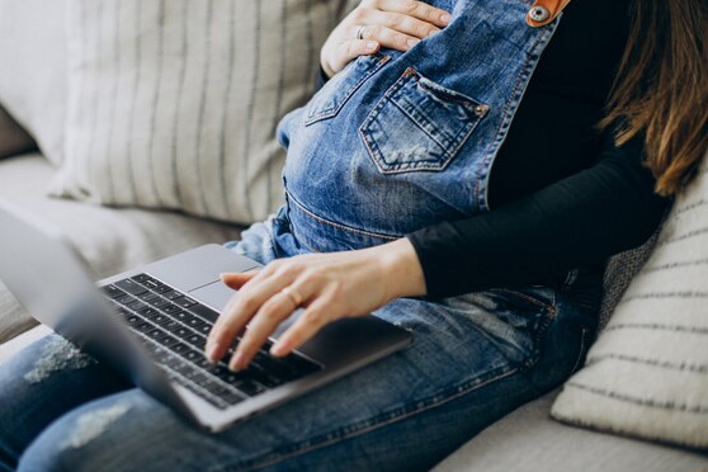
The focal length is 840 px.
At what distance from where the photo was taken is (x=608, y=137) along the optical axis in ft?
3.16

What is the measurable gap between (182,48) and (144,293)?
1.98ft

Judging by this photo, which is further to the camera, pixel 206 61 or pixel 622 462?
pixel 206 61

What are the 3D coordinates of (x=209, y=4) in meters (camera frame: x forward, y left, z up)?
(1.42, 0.24, 0.39)

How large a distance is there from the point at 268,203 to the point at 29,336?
1.53ft

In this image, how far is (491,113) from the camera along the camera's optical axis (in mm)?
951

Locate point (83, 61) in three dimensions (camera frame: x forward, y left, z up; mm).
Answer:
(1531, 497, 320)

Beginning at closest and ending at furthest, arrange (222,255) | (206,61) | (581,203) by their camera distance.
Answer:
(581,203) → (222,255) → (206,61)

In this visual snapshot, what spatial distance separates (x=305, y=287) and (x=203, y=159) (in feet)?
2.24

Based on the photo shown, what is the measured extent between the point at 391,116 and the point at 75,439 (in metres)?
0.49

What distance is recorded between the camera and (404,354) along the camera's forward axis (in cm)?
89

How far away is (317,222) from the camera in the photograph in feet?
3.39

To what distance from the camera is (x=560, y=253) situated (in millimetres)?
909

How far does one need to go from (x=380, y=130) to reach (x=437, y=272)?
0.64 feet

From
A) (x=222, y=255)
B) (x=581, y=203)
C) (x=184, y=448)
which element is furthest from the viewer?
(x=222, y=255)

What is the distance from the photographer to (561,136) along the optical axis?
0.97 m

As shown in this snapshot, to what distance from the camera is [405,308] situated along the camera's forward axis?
3.16ft

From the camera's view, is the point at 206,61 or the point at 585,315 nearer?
the point at 585,315

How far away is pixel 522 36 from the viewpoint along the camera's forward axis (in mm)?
961

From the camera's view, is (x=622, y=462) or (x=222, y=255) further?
(x=222, y=255)

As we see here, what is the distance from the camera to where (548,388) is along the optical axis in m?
0.98

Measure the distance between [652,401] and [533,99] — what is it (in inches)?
14.1

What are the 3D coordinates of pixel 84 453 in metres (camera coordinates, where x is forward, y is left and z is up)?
(0.77, 0.25, -0.20)
